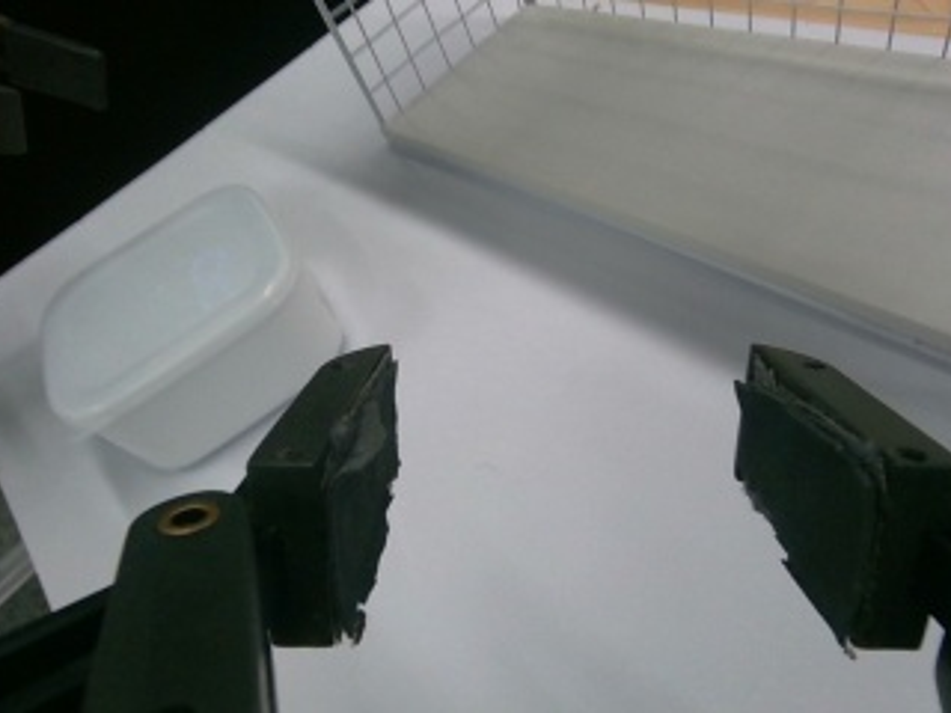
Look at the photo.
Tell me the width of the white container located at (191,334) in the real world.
11.5cm
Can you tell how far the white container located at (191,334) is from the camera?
27.3cm
